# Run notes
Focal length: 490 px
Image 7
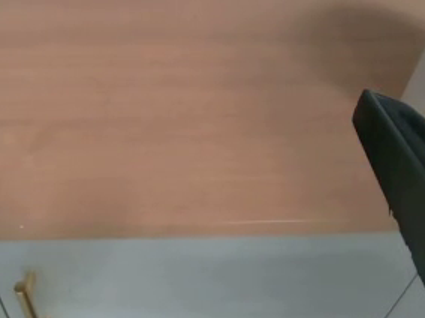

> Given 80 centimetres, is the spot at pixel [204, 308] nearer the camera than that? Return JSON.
{"value": true}
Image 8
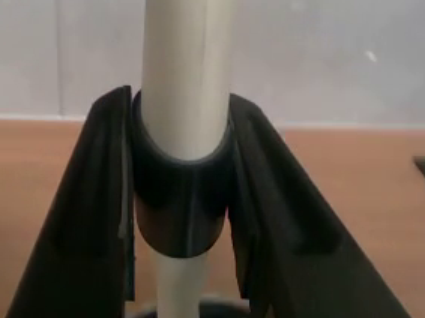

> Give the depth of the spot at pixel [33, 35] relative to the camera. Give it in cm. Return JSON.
{"value_cm": 62.9}
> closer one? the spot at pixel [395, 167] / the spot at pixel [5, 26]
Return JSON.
{"value": "spot at pixel [5, 26]"}
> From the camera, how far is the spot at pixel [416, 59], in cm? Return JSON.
{"value_cm": 79.1}
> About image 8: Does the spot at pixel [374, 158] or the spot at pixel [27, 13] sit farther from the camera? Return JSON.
{"value": "spot at pixel [374, 158]"}
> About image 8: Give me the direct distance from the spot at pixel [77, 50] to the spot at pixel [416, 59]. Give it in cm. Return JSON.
{"value_cm": 51.7}
